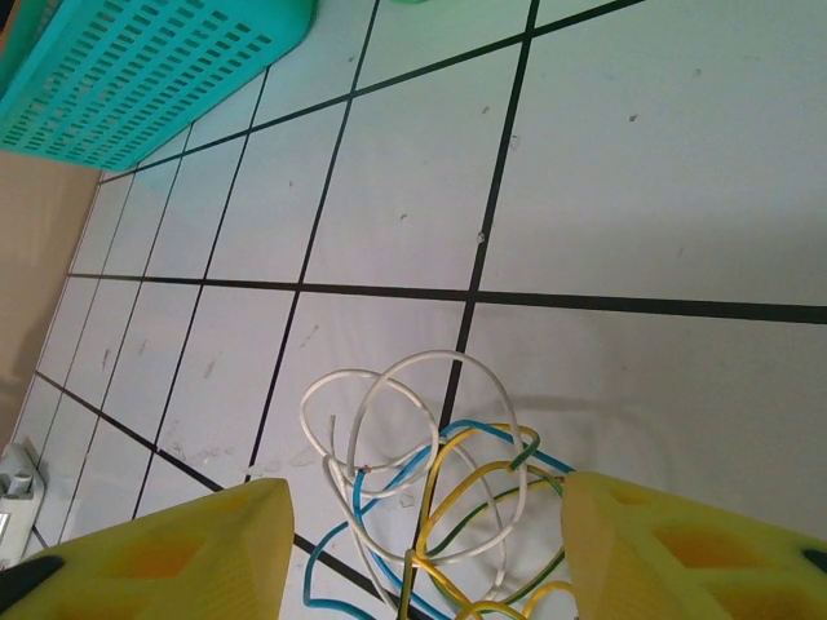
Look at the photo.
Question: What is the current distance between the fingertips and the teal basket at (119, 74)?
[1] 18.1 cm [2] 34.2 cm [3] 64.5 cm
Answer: [2] 34.2 cm

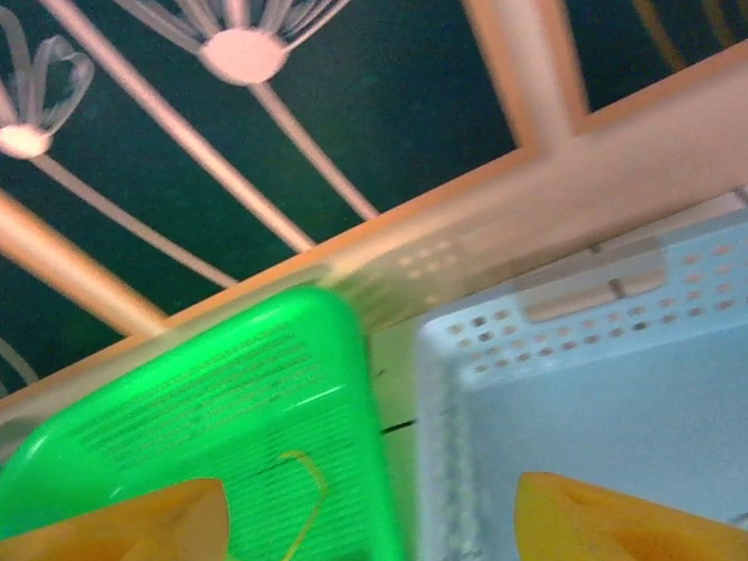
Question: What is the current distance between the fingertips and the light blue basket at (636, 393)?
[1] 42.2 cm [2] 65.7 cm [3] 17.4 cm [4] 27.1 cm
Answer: [4] 27.1 cm

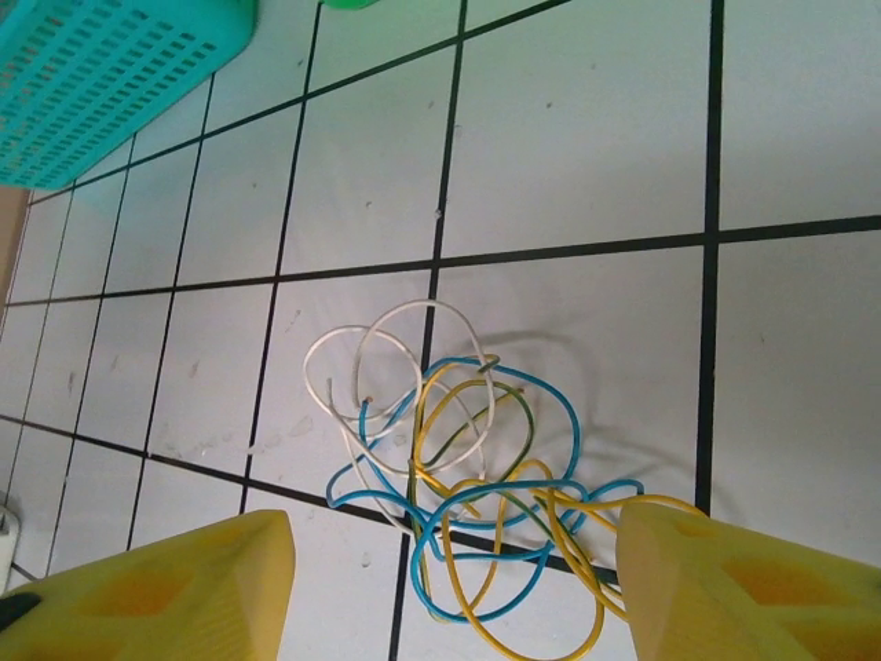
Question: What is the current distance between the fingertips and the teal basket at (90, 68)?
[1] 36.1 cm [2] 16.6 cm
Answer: [1] 36.1 cm

